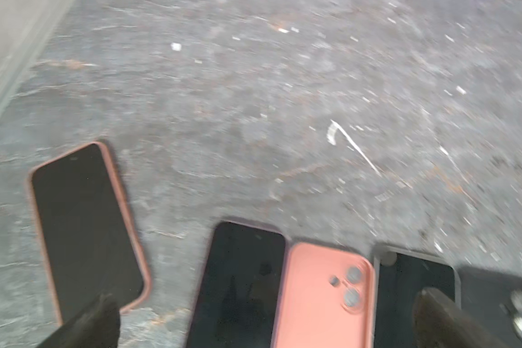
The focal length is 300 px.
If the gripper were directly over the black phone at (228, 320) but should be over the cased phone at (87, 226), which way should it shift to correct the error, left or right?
left
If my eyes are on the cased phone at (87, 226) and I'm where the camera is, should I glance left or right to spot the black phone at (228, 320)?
right
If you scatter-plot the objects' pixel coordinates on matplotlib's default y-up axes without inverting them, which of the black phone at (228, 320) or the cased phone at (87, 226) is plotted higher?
the black phone
